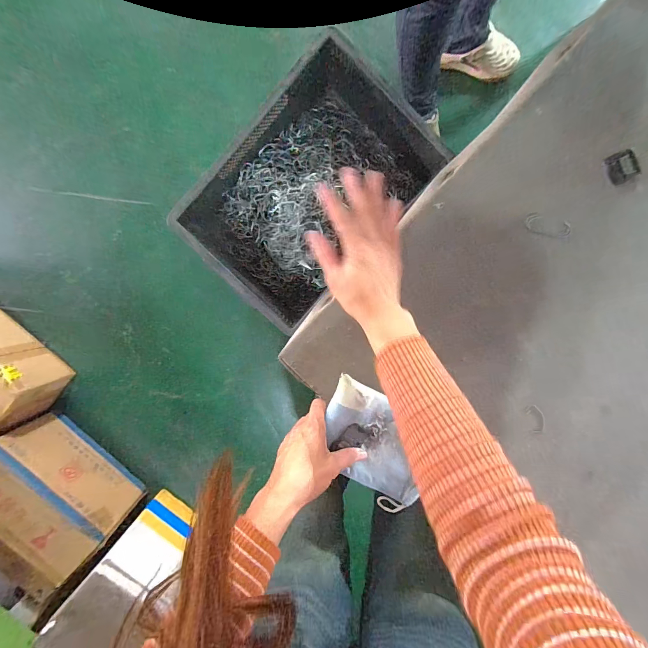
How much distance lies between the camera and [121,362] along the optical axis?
1100mm

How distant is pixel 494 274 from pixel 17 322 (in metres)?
1.425

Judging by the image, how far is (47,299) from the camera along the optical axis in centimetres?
110.1

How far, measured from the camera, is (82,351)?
1.093 m

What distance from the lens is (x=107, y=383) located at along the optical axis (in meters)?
1.097

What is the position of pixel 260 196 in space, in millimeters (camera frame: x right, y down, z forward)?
(-95, -190, 483)

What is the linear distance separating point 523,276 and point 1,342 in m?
1.409

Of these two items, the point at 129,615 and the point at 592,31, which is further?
the point at 129,615

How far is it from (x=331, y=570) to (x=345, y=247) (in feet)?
1.527

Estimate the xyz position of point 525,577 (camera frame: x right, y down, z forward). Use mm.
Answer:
(124, 156, 200)

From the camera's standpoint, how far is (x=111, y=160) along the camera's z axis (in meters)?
1.047

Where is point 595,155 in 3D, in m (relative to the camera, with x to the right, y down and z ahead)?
(0.316, -0.197, 0.379)

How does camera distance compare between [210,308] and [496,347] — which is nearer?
[496,347]

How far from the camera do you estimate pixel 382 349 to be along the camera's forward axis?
316mm

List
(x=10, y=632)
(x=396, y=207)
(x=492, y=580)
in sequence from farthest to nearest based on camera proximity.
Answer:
(x=10, y=632), (x=396, y=207), (x=492, y=580)

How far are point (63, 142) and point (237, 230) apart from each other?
1003mm

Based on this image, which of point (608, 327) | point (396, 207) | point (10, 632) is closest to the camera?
point (396, 207)

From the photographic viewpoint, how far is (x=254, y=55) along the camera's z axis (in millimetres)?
956

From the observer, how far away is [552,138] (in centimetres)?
37.9

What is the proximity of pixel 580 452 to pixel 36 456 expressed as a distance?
130.1cm

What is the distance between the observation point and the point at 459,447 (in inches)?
10.23

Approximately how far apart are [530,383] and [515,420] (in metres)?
0.051
